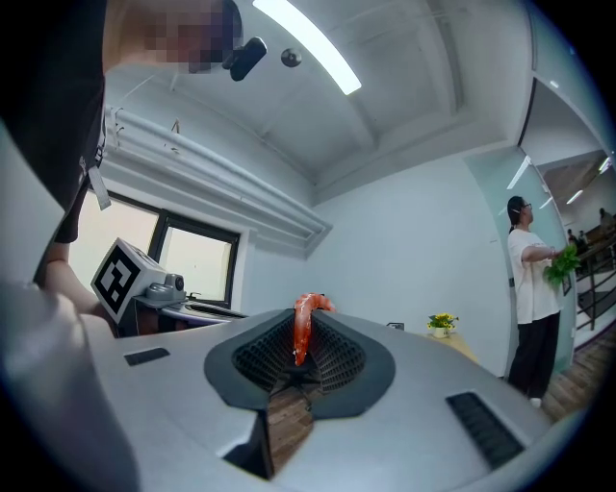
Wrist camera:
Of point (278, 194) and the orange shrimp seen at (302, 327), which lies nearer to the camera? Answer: The orange shrimp seen at (302, 327).
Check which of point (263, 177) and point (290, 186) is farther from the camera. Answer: Point (290, 186).
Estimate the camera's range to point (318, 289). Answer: 6.6ft.
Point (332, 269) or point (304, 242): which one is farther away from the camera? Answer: Point (304, 242).
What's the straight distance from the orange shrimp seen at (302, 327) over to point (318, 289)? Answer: 6.6ft.
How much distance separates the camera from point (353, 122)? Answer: 5.5ft.
